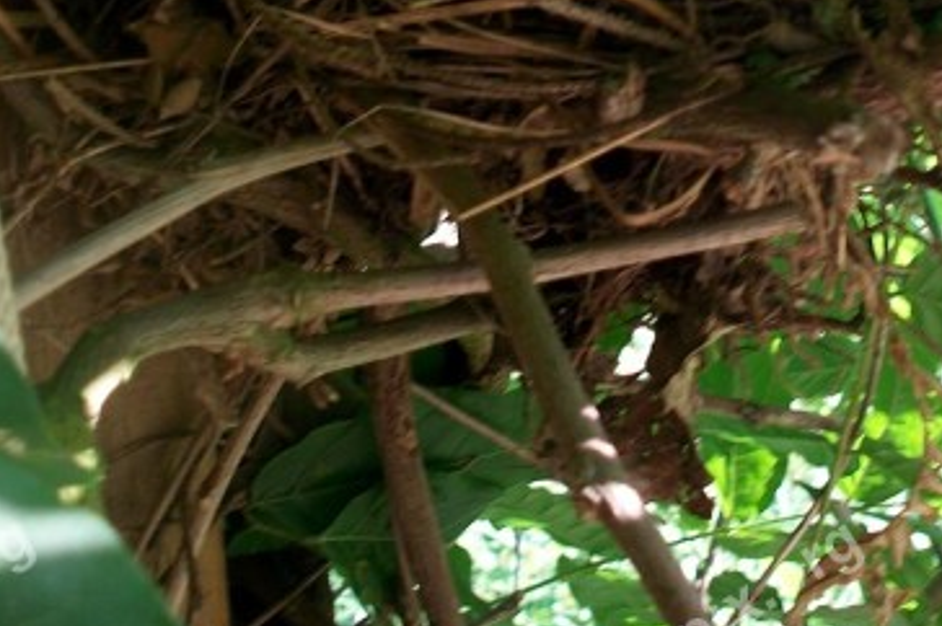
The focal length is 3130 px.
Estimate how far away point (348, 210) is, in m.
0.620
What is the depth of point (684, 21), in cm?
59.5
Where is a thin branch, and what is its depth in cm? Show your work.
Location: (335, 296)
Edge pixels: (50, 378), (800, 223)
Size in the image = √((800 - 50)² + (378 - 223)²) = 766 px
Real size ≈ 13.8 cm
Depth = focal length · real size / size in the image = 3130 · 13.8 / 766 = 56.4 cm
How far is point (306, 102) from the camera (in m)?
0.592
